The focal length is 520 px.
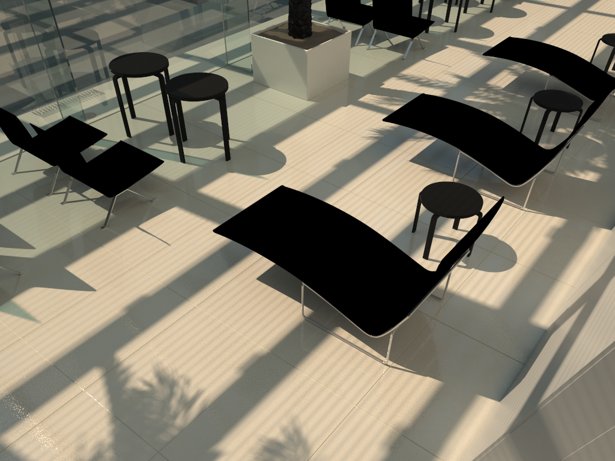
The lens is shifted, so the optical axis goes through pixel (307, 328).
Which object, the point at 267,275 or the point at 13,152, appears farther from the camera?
the point at 13,152

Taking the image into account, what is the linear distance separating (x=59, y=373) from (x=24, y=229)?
2.02m

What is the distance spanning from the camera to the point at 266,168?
6.00 meters

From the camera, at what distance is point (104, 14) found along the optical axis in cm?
621

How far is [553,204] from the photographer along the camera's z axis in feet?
18.2

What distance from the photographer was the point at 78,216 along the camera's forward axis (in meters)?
5.32

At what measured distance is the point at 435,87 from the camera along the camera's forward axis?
7.58m

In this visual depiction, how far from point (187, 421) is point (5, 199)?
3.60 metres

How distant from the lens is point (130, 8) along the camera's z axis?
253 inches

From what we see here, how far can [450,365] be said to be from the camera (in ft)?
13.2

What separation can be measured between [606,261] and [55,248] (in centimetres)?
476

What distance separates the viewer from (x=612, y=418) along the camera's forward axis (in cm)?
229

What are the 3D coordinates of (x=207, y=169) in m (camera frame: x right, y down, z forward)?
(-1.14, -1.81, 5.97)

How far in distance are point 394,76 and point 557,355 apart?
623 cm

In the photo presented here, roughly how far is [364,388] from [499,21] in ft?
29.4

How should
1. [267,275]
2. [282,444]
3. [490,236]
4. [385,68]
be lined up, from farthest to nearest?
[385,68], [490,236], [267,275], [282,444]

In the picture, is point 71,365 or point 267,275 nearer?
point 71,365

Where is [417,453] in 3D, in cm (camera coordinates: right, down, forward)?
(74, 84, 352)

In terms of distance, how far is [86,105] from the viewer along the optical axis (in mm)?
6558

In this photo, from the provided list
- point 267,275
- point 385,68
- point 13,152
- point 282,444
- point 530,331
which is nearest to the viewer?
point 282,444

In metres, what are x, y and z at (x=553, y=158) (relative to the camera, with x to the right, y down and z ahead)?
(2.35, -1.61, 5.00)

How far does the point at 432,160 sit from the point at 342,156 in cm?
106
